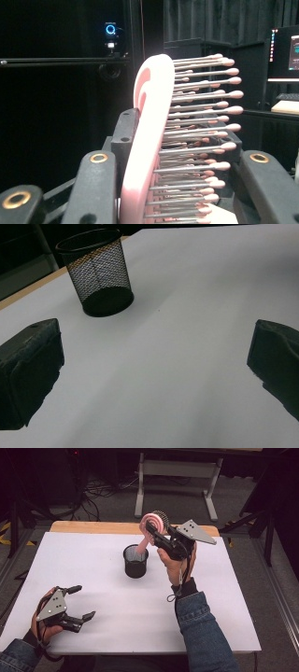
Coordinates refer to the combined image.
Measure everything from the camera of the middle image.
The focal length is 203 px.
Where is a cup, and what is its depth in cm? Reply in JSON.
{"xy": [98, 273], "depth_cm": 26.0}
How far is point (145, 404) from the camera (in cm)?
17.3
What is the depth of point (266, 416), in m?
0.147
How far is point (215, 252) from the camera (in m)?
0.418
